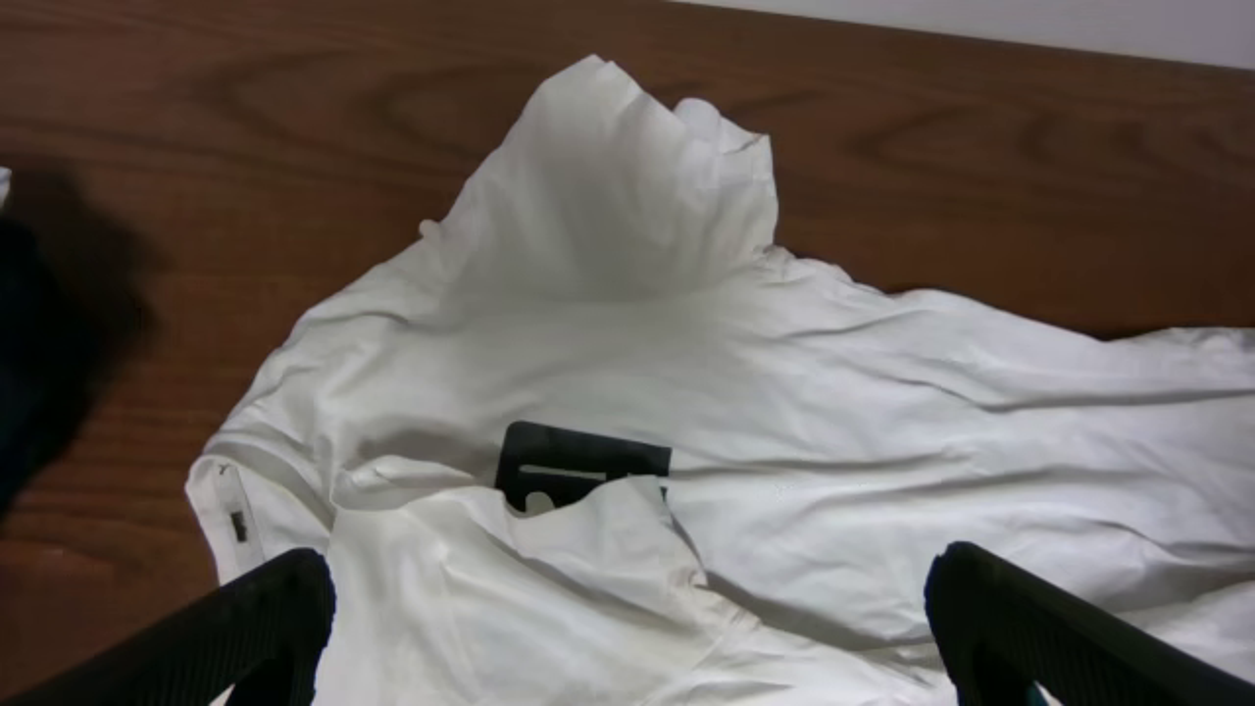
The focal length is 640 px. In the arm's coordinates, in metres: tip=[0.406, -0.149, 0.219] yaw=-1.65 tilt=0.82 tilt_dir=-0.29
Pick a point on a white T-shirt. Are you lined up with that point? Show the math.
White T-shirt: at (887, 424)
Spot straight below the gripper: (527, 577)
Gap right in the picture ≈ 0.198 m
Gap up in the picture ≈ 0.084 m
Picture right, in the arm's axes = (cos(yaw), sin(yaw)) = (cos(-1.65), sin(-1.65)) = (-0.079, -0.997)
Picture up, in the arm's axes = (-sin(yaw), cos(yaw)) = (0.997, -0.079)
Move = gap right × picture right + gap up × picture up = 0.198 × (-0.079, -0.997) + 0.084 × (0.997, -0.079) = (0.068, -0.204) m
Target = tip + move = (0.406, -0.149) + (0.068, -0.204) = (0.474, -0.353) m
Length of the move = √(0.068² + (-0.204)²) = 0.215 m
Lined up (within 0.02 m)? 0.215 ≥ 0.02, so no
